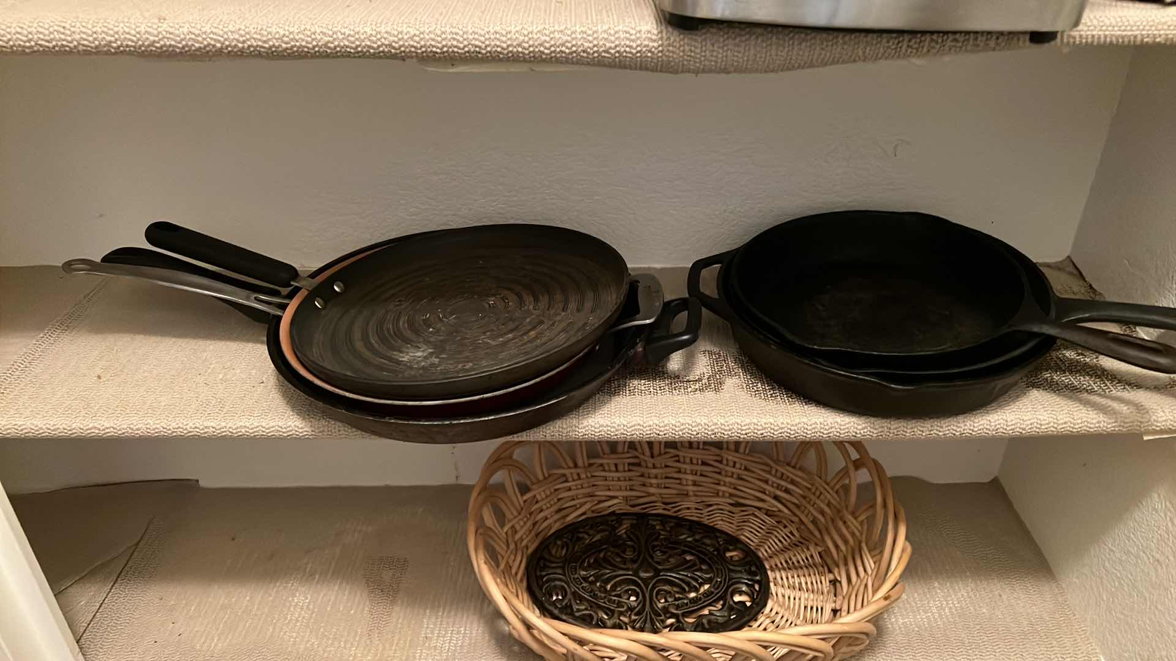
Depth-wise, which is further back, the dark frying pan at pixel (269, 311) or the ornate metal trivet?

the ornate metal trivet

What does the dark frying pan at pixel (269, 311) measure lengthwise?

48.3 cm

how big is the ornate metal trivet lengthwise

23.2 cm

